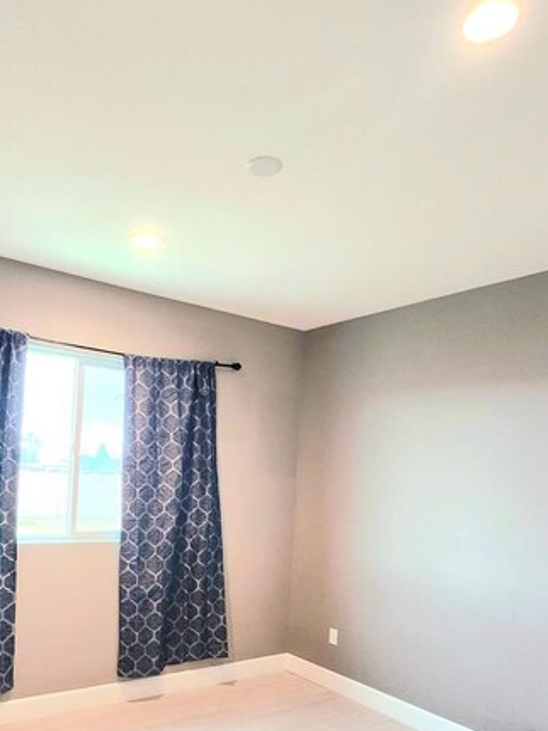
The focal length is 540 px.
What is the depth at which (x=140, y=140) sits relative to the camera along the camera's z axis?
1.95 m

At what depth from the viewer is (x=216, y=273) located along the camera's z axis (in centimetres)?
314

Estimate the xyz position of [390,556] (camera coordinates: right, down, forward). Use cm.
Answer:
(70, 124, 342)

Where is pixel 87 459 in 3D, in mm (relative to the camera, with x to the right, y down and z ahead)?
(-1154, 591, 3065)

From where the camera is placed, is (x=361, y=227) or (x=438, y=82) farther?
(x=361, y=227)

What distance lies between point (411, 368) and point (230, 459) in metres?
1.28

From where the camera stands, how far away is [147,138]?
194cm

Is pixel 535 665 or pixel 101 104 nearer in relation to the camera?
pixel 101 104

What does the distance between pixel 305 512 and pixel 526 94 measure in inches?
112

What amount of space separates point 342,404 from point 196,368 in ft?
3.58

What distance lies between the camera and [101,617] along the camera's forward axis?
2.88 meters

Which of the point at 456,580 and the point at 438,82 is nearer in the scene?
the point at 438,82

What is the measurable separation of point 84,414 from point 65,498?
52 centimetres

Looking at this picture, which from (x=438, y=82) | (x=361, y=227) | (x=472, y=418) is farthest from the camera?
(x=472, y=418)

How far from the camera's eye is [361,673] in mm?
3342

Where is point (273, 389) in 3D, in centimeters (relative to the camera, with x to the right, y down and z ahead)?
(-5, 23, 406)

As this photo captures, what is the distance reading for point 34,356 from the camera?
294cm

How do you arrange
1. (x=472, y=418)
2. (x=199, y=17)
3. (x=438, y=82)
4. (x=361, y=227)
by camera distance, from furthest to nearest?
(x=472, y=418) → (x=361, y=227) → (x=438, y=82) → (x=199, y=17)

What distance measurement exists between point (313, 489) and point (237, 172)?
8.04 ft

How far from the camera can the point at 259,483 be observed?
12.6 ft

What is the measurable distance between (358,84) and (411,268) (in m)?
1.47

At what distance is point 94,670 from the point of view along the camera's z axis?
2.79 meters

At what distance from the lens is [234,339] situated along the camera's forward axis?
152 inches
